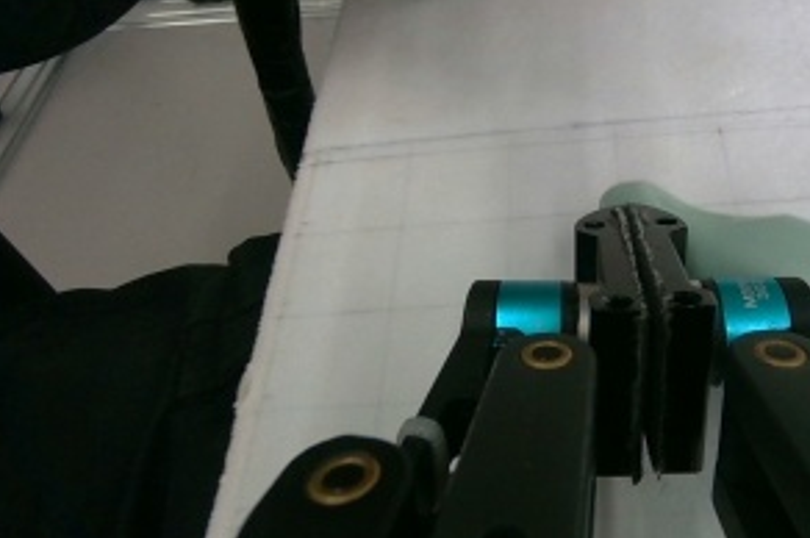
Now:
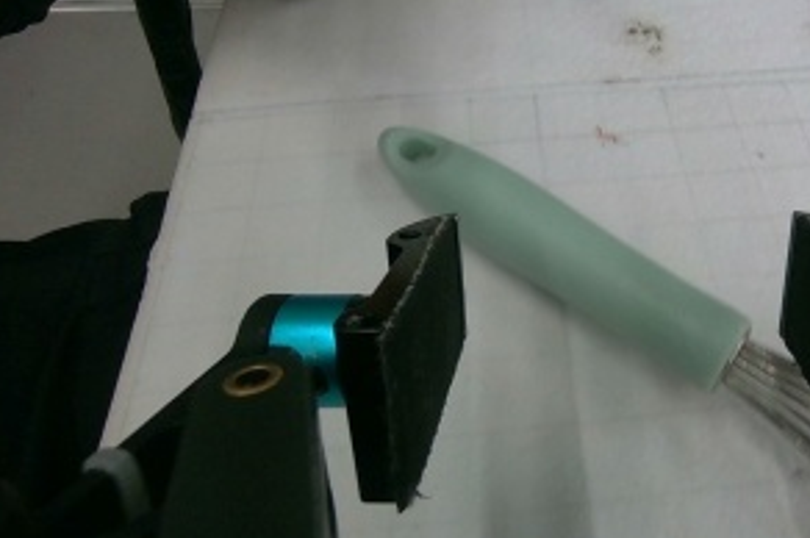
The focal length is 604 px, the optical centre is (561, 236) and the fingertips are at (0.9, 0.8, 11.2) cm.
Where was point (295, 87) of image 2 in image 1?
[447, 111]
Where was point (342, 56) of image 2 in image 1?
[510, 66]
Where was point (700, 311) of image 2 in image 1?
out of view
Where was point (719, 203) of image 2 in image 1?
out of view
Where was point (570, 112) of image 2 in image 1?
out of view
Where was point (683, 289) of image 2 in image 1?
out of view
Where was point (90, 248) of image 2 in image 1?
[183, 314]
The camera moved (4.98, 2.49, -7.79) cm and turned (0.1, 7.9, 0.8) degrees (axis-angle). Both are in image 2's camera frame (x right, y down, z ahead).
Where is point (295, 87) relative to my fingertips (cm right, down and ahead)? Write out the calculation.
Same point in image 1: (447, 111)
Lens distortion: small
Corrected for the turn = (447, 111) rotated by (-0.1, -7.9, -0.8) degrees = (356, 110)
Shift in x = 356 - 295 = 61 px
Pixels from centre = 356 - 561 = -205 px
Depth = (focal length · move right - pixels from centre · move ahead) / shift = (604 · 4.98 - (-205) · (-7.79)) / 61 = (3007.92 - 1596.95) / 61 = 1410.97 / 61 = 23.1 cm
Right of the camera = (x - centre x) · depth / focal length = (295 - 561) · 23.1 / 604 = -10.2 cm
Down from the camera = (y - centre y) · depth / focal length = (87 - 236) · 23.1 / 604 = -5.7 cm
Offset = (right, down, depth) - fingertips = (-10.2, -5.7, 23.1) - (0.9, 0.8, 11.2) = (-11.1, -6.5, 11.9) cm
Would closing now pinch that exact spot? no
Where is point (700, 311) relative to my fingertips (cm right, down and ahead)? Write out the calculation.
Same point in image 1: out of view, so can't triangulate
Depth ≈ 15.6 cm
Right of the camera = (x - centre x) · depth / focal length = (700 - 561) · 15.6 / 604 = 3.6 cm
Down from the camera = (y - centre y) · depth / focal length = (311 - 236) · 15.6 / 604 = 1.9 cm
Offset = (right, down, depth) - fingertips = (3.6, 1.9, 15.6) - (0.9, 0.8, 11.2) = (2.7, 1.1, 4.4) cm
Would closing now pinch that exact spot? no
